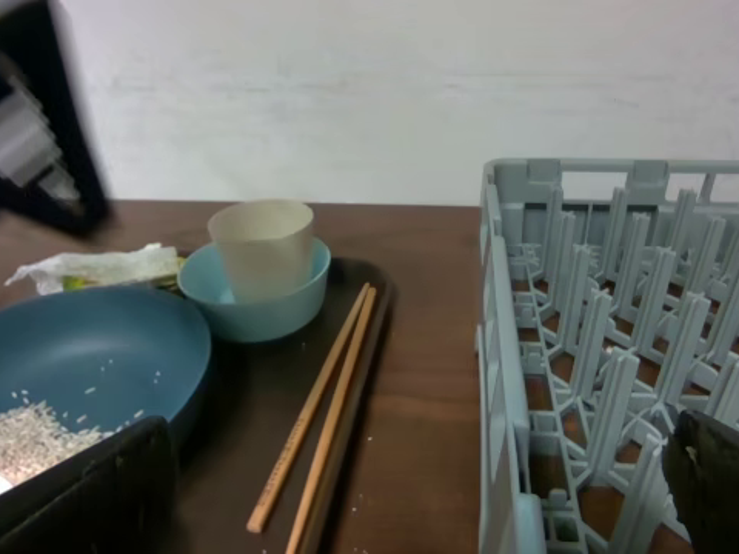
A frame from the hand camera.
### Someone sees this photo directly on a screen. Which half, right or left, should they look at to find the rice located at (11, 443)?
Left

### Measuring sideways from the rice located at (11, 443), which edge of the frame, left or right, could a ruler reach in the shortest distance?
Left

